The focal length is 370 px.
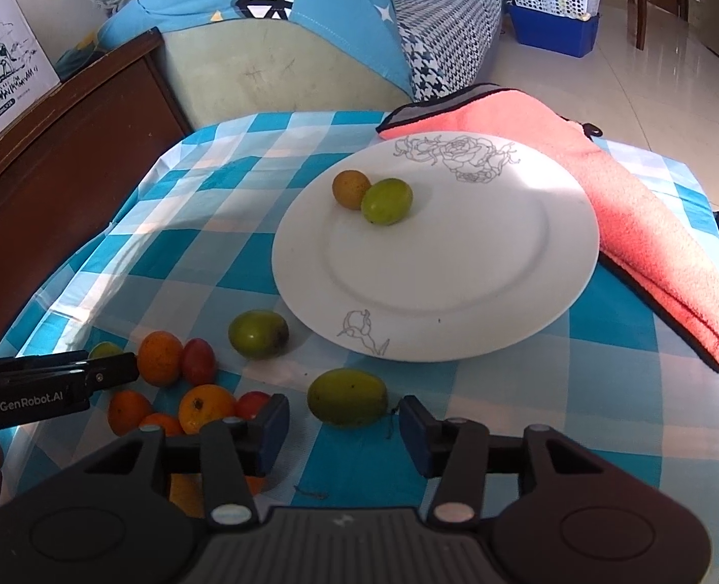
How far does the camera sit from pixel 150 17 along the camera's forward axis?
0.337 m

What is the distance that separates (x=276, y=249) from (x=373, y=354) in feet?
0.348

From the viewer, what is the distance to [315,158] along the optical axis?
1.129 ft

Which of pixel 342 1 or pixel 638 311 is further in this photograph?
pixel 342 1

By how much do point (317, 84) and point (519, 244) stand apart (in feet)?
0.997

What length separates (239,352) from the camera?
200 mm

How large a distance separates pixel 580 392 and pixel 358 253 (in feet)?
0.495

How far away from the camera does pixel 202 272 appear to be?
0.268 m

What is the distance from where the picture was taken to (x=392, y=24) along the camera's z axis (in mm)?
323

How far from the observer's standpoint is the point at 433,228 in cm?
23.4

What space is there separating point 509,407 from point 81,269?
1.396ft

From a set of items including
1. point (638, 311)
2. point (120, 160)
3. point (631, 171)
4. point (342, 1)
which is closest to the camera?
point (638, 311)

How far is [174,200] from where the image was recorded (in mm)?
365

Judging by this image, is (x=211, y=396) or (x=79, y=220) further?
(x=79, y=220)

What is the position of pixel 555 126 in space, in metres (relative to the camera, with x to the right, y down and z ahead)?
(0.153, -0.130, 0.245)

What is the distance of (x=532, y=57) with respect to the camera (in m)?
1.212

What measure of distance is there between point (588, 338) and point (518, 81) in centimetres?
126.5

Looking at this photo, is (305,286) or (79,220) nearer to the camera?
(305,286)

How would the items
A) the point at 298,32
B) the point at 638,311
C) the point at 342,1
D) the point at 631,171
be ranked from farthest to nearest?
the point at 298,32
the point at 342,1
the point at 631,171
the point at 638,311

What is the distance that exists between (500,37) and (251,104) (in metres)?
1.598

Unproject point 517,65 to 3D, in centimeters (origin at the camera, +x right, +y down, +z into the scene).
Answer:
(61.9, -88.4, 118.0)

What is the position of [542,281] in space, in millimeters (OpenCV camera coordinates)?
(94, -6, 179)

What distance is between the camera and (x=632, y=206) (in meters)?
0.180
